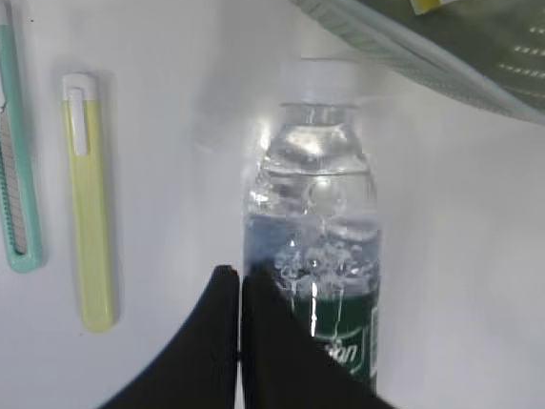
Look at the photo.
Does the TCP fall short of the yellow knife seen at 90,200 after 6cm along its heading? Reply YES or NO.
YES
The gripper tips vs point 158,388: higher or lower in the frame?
higher
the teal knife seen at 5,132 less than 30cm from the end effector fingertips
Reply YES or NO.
YES
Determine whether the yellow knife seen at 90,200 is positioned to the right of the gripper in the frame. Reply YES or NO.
NO
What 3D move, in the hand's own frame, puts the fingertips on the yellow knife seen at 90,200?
6.8cm left, 2.7cm down and 10.1cm forward
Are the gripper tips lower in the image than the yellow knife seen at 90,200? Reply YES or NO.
YES
